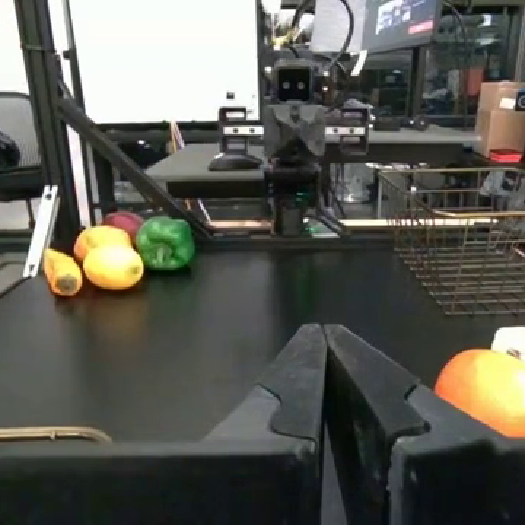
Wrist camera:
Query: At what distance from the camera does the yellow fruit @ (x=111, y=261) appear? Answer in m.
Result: approx. 0.595 m
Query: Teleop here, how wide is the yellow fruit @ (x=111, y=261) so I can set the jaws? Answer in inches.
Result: approx. 2.9 in
